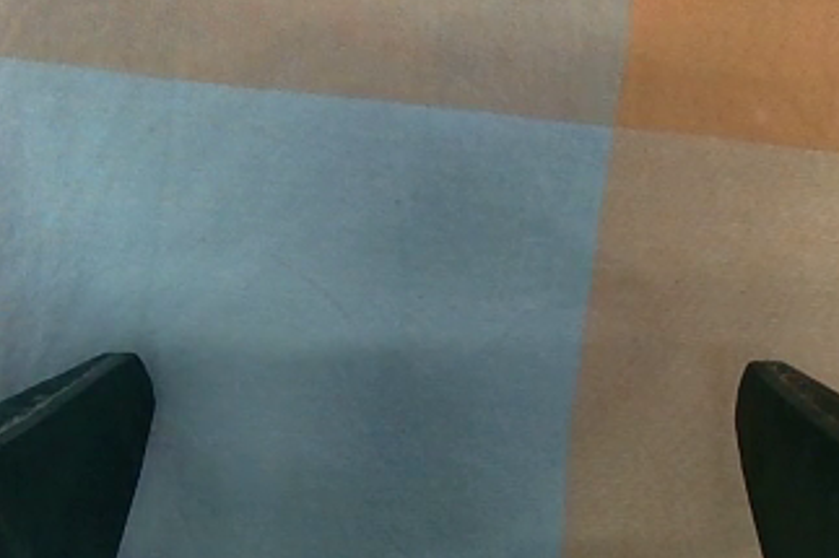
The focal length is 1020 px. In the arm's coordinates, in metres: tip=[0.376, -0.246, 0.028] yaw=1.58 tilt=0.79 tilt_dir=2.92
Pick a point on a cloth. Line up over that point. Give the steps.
Cloth: at (479, 40)
Where the gripper would land: (432, 372)
Gap right in the picture: about 0.007 m
Gap up in the picture: about 0.050 m
Picture right, in the arm's axes = (cos(yaw), sin(yaw)) = (cos(1.58), sin(1.58)) = (-0.009, 1.000)
Picture up, in the arm's axes = (-sin(yaw), cos(yaw)) = (-1.000, -0.009)
Move = gap right * picture right + gap up * picture up = 0.007 * (-0.009, 1.000) + 0.050 * (-1.000, -0.009) = (-0.050, 0.007) m
Target = tip + move = (0.376, -0.246) + (-0.050, 0.007) = (0.326, -0.239) m
Length of the move = sqrt((-0.050)^2 + 0.007^2) = 0.050 m
Lined up to begin with (within 0.02 m)? 0.050 >= 0.02, so no
